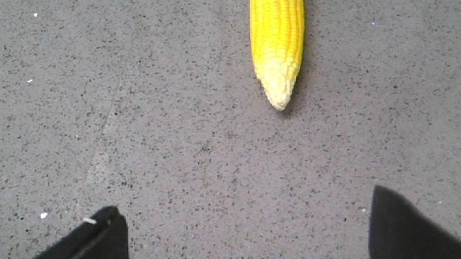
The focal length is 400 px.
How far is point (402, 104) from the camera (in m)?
0.32
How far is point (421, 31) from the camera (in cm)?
37.5
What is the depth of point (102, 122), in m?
0.32
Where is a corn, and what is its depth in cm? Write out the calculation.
Pixel: (277, 18)
Endpoints: (250, 26), (303, 26)
Apparent size = 303 - 250 = 53 px
Physical size ≈ 4.4 cm
Distance = focal length × physical size / apparent size = 400 × 4.4 / 53 = 33.2 cm
